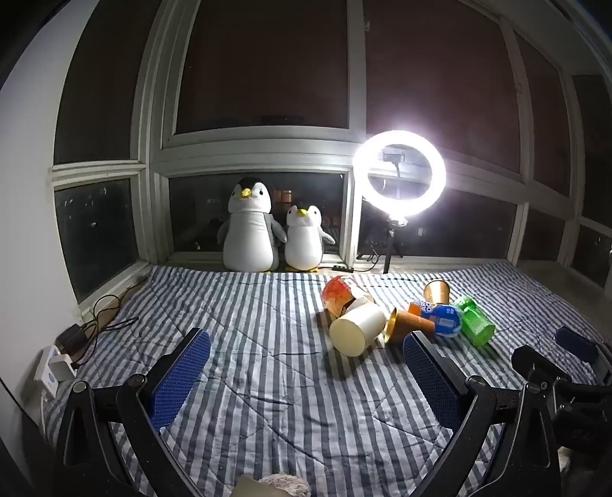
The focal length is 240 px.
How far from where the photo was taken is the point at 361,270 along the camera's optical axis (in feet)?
2.57

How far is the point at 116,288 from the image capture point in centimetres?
54.2

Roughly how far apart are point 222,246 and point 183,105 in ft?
1.76

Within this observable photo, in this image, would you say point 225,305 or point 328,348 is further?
point 225,305

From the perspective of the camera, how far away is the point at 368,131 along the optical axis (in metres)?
0.69

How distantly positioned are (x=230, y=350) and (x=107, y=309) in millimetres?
390

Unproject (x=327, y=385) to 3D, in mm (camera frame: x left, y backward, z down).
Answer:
(-32, -332, 194)

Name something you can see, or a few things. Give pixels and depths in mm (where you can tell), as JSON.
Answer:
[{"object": "brown paper cup", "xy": [409, 326], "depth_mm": 390}, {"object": "bright ring light", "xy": [400, 178]}, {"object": "cream cup", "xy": [358, 328], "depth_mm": 373}]

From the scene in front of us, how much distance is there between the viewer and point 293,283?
653mm

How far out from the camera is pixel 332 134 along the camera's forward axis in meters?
0.66

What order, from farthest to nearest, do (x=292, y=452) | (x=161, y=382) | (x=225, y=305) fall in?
(x=225, y=305) → (x=292, y=452) → (x=161, y=382)

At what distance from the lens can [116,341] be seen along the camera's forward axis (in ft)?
1.16

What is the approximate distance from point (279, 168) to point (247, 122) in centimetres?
19.6

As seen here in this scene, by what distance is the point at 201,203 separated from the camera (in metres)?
0.78

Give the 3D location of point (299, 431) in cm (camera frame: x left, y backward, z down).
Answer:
(1.0, -25.2, 22.4)

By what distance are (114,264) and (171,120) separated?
52.9cm

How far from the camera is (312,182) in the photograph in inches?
30.19
